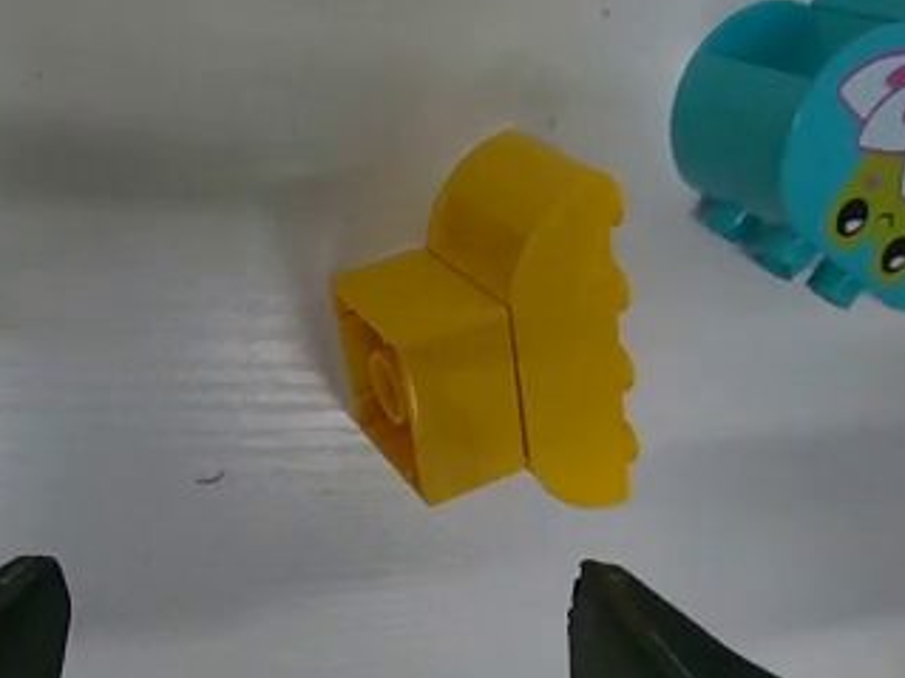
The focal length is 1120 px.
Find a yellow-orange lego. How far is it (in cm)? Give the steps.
Location: (486, 361)
Edge pixels: (472, 154), (491, 479)
Size in the image = sqrt((491 - 472)**2 + (479 - 154)**2) = 326 px
True size ~ 5.7 cm
Distance from the camera = focal length * true size / size in the image = 1120 * 5.7 / 326 = 19.6 cm
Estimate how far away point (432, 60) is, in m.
0.185
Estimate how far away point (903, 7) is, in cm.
18.7
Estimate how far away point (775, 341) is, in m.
0.242
